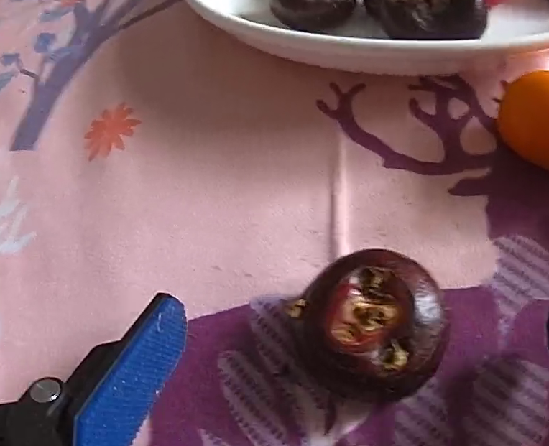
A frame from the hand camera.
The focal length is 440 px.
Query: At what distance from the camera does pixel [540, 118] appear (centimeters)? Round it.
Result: about 12cm
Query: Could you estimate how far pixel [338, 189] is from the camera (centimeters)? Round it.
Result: about 15cm
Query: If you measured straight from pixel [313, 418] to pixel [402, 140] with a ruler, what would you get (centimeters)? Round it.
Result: about 10cm
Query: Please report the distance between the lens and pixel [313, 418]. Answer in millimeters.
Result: about 114mm
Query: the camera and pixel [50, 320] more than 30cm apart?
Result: no
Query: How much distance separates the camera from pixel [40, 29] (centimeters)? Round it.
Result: about 29cm
